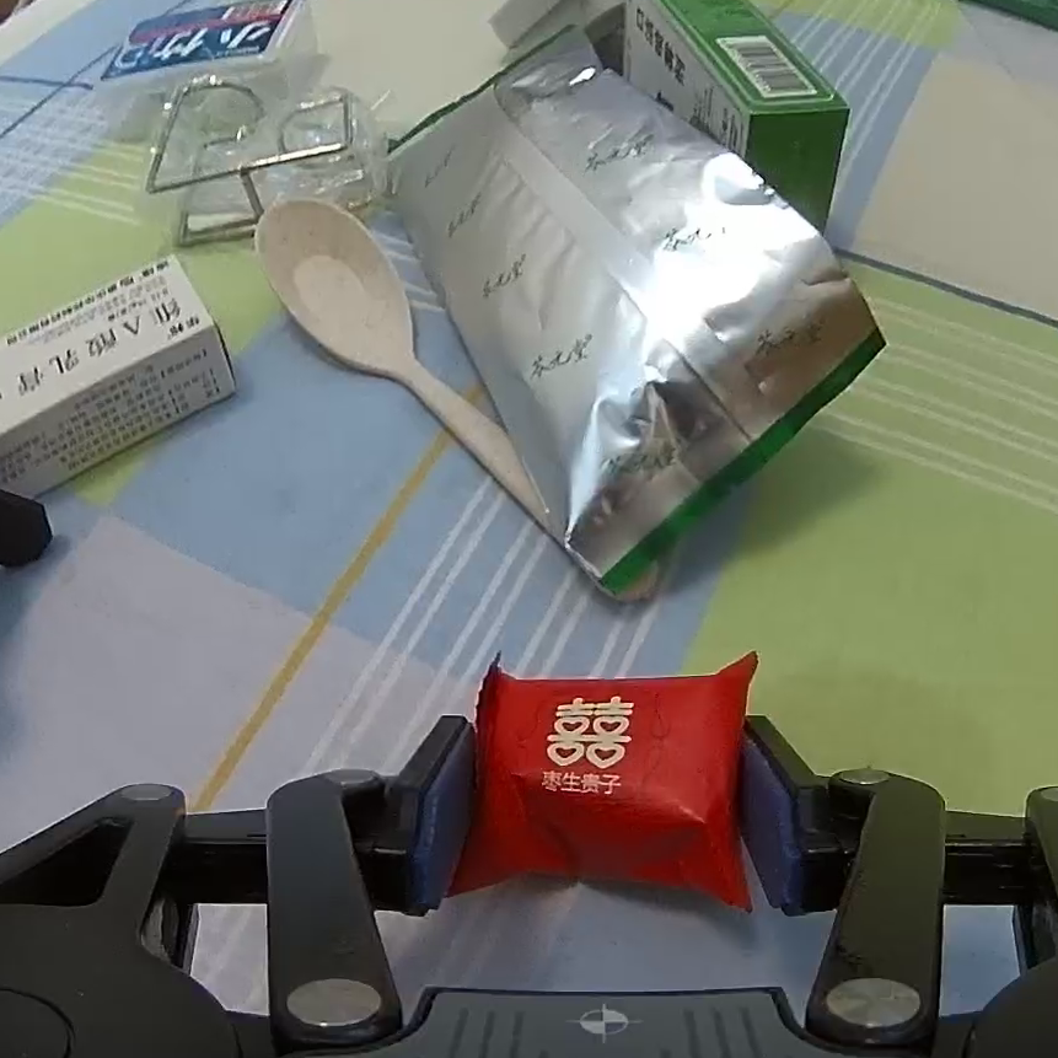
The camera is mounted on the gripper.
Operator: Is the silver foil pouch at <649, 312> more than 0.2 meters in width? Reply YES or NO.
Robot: NO.
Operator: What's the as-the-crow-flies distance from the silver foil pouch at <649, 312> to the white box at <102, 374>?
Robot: 0.140 meters.
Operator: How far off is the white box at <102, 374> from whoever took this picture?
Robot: 0.211 meters.
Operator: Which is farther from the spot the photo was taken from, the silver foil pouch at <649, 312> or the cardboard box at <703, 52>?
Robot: The cardboard box.
